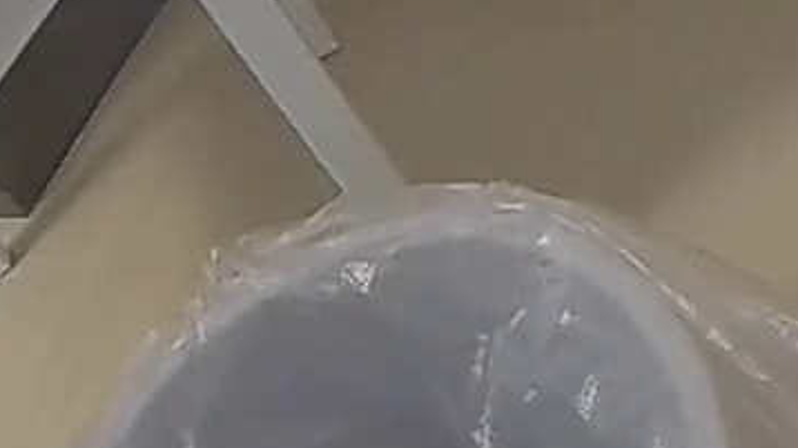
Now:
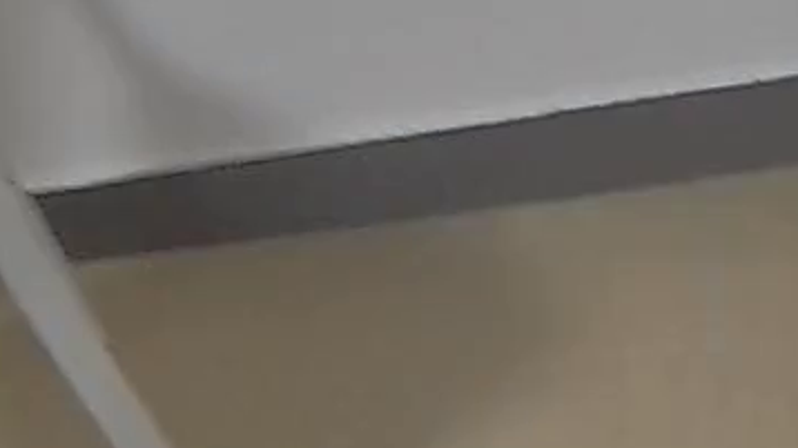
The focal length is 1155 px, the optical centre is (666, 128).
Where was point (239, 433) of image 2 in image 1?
[470, 148]
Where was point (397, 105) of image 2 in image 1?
out of view
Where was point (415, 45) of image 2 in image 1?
out of view
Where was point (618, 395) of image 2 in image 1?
out of view
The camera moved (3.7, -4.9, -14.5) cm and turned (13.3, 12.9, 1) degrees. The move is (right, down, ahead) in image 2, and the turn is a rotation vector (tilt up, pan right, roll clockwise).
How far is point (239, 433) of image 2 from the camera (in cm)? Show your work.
Same point in image 1: (470, 148)
Lens distortion: too large to triangulate
Estimated depth ≈ 85.1 cm
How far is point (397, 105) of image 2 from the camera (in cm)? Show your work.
Same point in image 1: out of view, so can't triangulate
Estimated depth ≈ 97.5 cm
